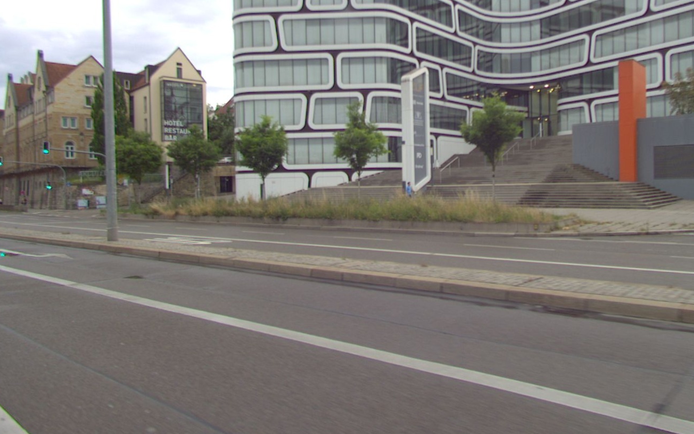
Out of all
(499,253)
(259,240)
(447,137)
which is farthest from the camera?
(447,137)

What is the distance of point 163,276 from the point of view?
36.2 feet

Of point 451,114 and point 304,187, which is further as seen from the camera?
point 451,114

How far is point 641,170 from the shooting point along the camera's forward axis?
3547 centimetres

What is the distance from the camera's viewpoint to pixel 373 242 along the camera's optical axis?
756 inches

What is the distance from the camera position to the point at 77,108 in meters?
74.4

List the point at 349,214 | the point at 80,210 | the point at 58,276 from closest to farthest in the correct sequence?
the point at 58,276, the point at 349,214, the point at 80,210

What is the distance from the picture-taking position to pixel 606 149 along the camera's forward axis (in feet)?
121

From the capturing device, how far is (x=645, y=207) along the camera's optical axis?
2703 centimetres

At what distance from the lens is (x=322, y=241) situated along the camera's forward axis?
2015 cm

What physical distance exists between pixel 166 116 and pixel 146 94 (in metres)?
4.67

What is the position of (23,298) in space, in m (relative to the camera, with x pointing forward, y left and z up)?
(8.93, 5.13, -1.25)

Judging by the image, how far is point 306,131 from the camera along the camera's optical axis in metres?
48.8

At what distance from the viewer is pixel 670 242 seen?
16397 mm

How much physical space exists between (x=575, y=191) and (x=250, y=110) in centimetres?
3004

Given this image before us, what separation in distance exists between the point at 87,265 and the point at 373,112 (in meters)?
37.2

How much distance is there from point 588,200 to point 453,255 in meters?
19.3

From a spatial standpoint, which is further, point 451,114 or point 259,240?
point 451,114

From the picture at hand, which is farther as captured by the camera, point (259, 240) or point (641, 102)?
point (641, 102)

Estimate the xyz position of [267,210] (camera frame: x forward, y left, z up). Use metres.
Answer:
(33.43, 4.84, 0.42)

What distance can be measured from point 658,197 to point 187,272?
29.7 m

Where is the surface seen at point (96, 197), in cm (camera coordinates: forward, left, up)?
(6557, 2971, 232)

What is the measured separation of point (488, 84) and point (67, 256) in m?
53.4
